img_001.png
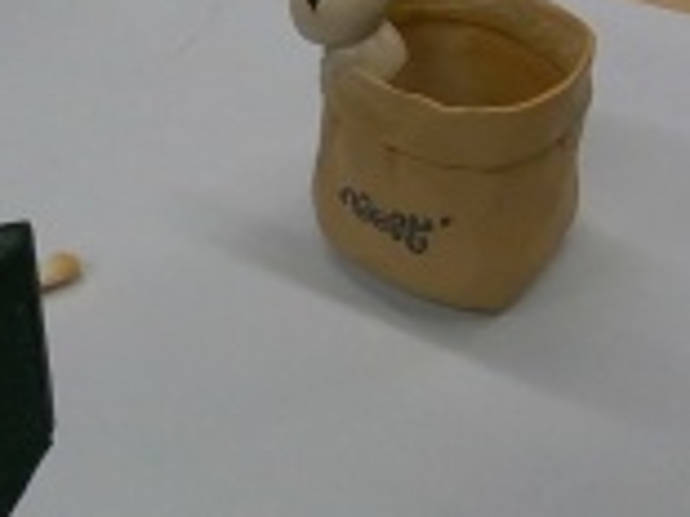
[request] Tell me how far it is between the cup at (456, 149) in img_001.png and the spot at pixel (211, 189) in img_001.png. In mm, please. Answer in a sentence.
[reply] I get 124 mm.
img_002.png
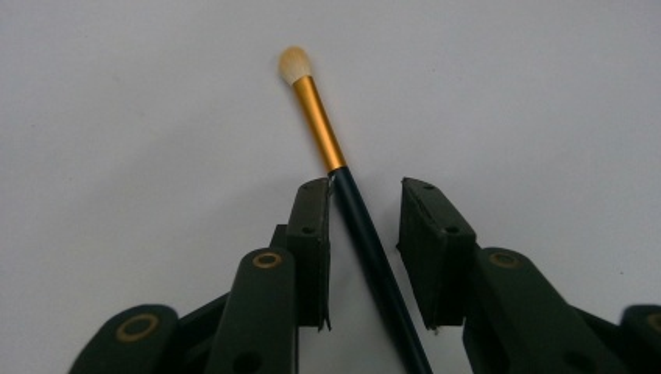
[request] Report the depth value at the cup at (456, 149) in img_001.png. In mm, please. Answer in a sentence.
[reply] It's 253 mm away.
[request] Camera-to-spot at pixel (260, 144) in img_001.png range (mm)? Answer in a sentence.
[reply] It's roughly 367 mm from the lens.
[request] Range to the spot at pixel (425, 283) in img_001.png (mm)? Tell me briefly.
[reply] 289 mm, roughly.
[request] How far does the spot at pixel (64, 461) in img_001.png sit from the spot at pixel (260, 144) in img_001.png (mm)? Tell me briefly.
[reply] 145 mm
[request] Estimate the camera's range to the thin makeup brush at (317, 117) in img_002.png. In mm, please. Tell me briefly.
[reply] Looks like 118 mm.
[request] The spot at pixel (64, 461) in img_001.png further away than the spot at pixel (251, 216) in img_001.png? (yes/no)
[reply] no
